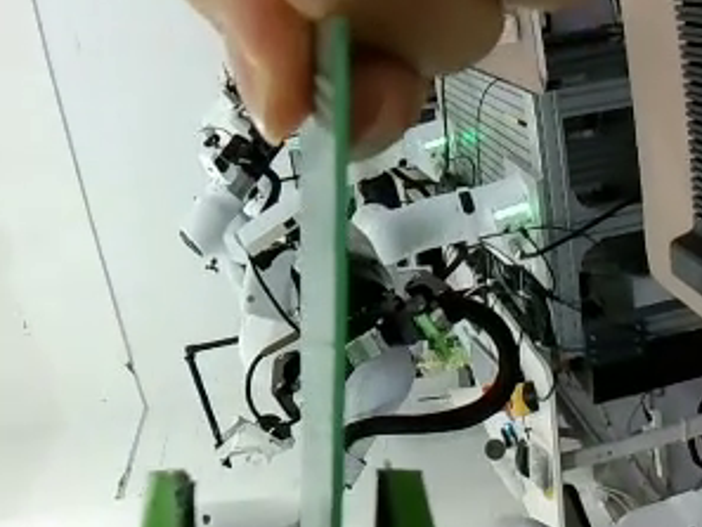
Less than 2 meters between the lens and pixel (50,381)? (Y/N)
N
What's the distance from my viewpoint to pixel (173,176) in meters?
5.05
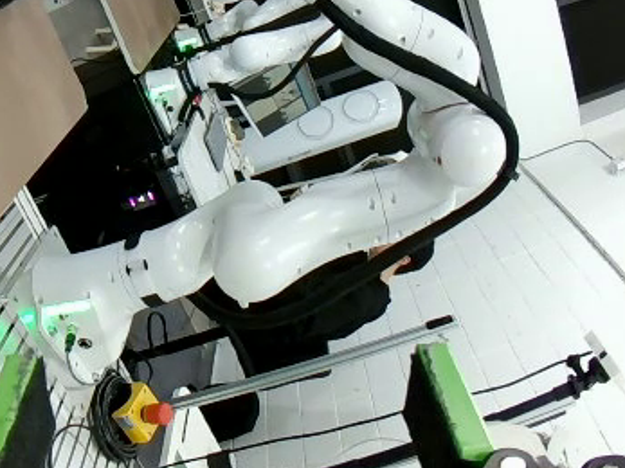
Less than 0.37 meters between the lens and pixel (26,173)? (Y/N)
N
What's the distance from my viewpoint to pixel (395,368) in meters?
3.52
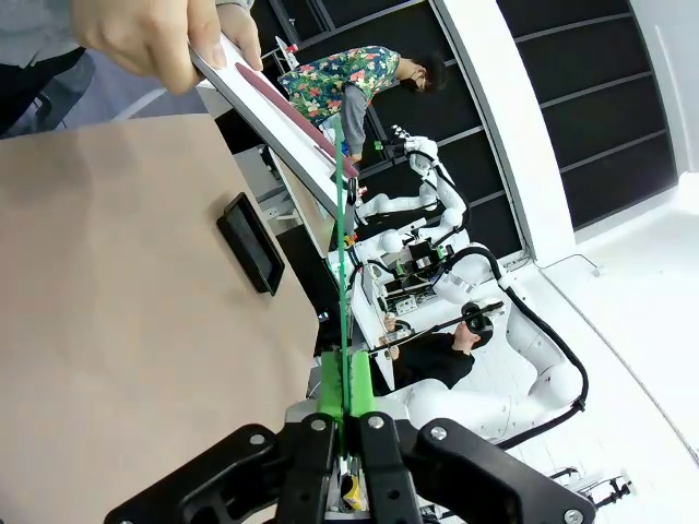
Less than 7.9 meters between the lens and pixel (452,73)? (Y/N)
Y
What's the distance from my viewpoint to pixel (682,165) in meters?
4.09
